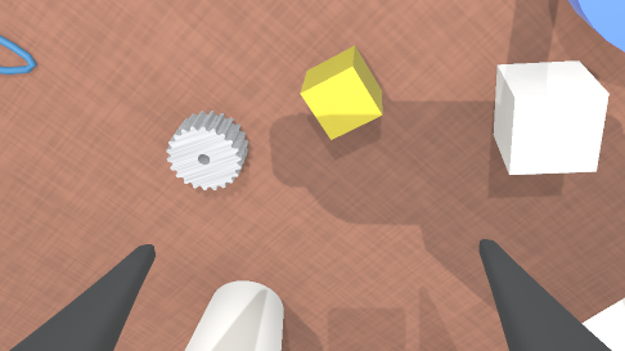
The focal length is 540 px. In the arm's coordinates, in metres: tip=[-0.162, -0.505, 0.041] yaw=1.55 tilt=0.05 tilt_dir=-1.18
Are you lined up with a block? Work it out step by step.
Block: at (342, 93)
Spot straight below the gripper: (342, 77)
Offset right in the picture ≈ -0.001 m
Offset up in the picture ≈ -0.008 m
Picture right, in the arm's axes = (cos(yaw), sin(yaw)) = (cos(1.55), sin(1.55)) = (0.021, 1.000)
Picture up, in the arm's axes = (-sin(yaw), cos(yaw)) = (-1.000, 0.021)
Move = offset right × picture right + offset up × picture up = -0.001 × (0.021, 1.000) + (-0.008) × (-1.000, 0.021) = (0.008, -0.001) m
New position = tip + move = (-0.162, -0.505) + (0.008, -0.001) = (-0.154, -0.506) m
Length of the move = √(0.008² + (-0.001)²) = 0.008 m
Lined up (within 0.02 m)? 0.008 < 0.02, so yes
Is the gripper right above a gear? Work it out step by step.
Gear: at (207, 151)
Spot straight below the gripper: (342, 77)
Offset right in the picture ≈ -0.073 m
Offset up in the picture ≈ -0.047 m
Picture right, in the arm's axes = (cos(yaw), sin(yaw)) = (cos(1.55), sin(1.55)) = (0.021, 1.000)
Picture up, in the arm's axes = (-sin(yaw), cos(yaw)) = (-1.000, 0.021)
Move = offset right × picture right + offset up × picture up = -0.073 × (0.021, 1.000) + (-0.047) × (-1.000, 0.021) = (0.045, -0.074) m
New position = tip + move = (-0.162, -0.505) + (0.045, -0.074) = (-0.117, -0.579) m
Length of the move = √(0.045² + (-0.074)²) = 0.087 m
Lined up (within 0.02 m)? 0.087 ≥ 0.02, so no
